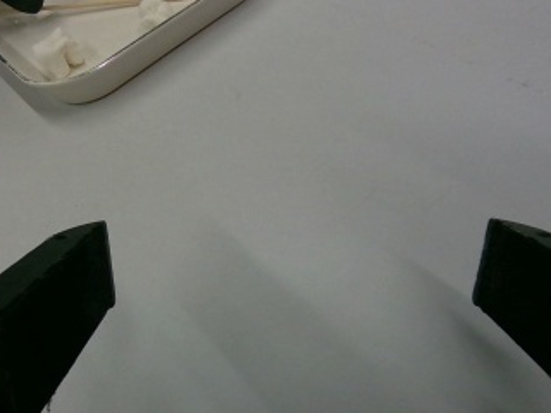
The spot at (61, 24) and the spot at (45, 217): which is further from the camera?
The spot at (61, 24).
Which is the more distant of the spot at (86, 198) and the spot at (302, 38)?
The spot at (302, 38).
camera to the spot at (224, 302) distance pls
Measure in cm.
11.7 cm.
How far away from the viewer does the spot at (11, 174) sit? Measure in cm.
16.1 cm.
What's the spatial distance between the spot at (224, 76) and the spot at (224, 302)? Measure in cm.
11.2 cm.
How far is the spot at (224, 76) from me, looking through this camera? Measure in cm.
17.9 cm.
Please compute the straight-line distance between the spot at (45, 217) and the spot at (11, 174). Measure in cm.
3.6 cm.
